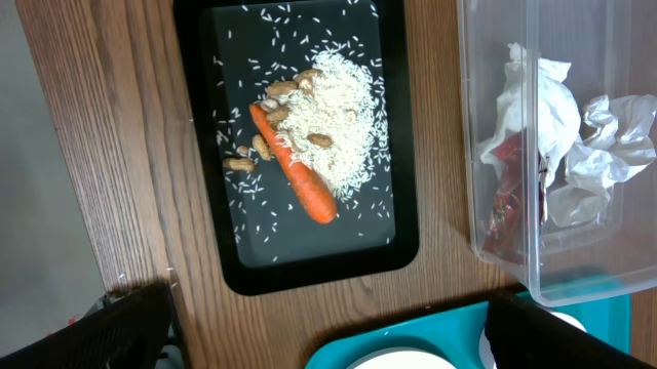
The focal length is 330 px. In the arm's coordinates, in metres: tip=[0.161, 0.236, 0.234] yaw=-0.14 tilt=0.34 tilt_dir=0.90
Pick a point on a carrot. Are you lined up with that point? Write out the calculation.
Carrot: at (309, 186)
Spot straight below the gripper: (285, 180)
Error right in the image ≈ 0.021 m
Error up in the image ≈ -0.002 m
Image right, in the arm's axes = (cos(yaw), sin(yaw)) = (cos(-0.14), sin(-0.14)) = (0.990, -0.140)
Image up, in the arm's axes = (-sin(yaw), cos(yaw)) = (0.140, 0.990)
Move = error right × image right + error up × image up = 0.021 × (0.990, -0.140) + (-0.002) × (0.140, 0.990) = (0.021, -0.005) m
New position = tip + move = (0.161, 0.236) + (0.021, -0.005) = (0.182, 0.231) m
Length of the move = √(0.021² + (-0.005)²) = 0.022 m
Lined up (within 0.02 m)? 0.022 ≥ 0.02, so no
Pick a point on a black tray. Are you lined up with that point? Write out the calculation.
Black tray: at (295, 252)
Spot straight below the gripper: (285, 180)
Error right in the image ≈ 0.010 m
Error up in the image ≈ -0.076 m
Image right, in the arm's axes = (cos(yaw), sin(yaw)) = (cos(-0.14), sin(-0.14)) = (0.990, -0.140)
Image up, in the arm's axes = (-sin(yaw), cos(yaw)) = (0.140, 0.990)
Move = error right × image right + error up × image up = 0.010 × (0.990, -0.140) + (-0.076) × (0.140, 0.990) = (-0.001, -0.077) m
New position = tip + move = (0.161, 0.236) + (-0.001, -0.077) = (0.160, 0.159) m
Length of the move = √((-0.001)² + (-0.077)²) = 0.077 m
Lined up (within 0.02 m)? 0.077 ≥ 0.02, so no
